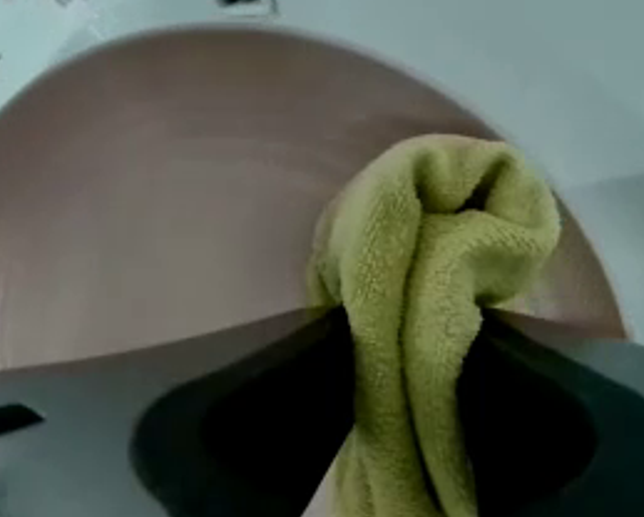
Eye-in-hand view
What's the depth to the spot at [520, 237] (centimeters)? Approximately 9.1 centimeters
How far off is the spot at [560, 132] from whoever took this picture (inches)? Approximately 3.9 inches
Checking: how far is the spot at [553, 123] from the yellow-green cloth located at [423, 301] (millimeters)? Approximately 71 millimeters
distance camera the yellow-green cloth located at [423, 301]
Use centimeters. Approximately 9.1 centimeters
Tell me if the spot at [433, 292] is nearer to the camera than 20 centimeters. Yes
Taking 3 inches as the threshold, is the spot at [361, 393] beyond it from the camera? Yes
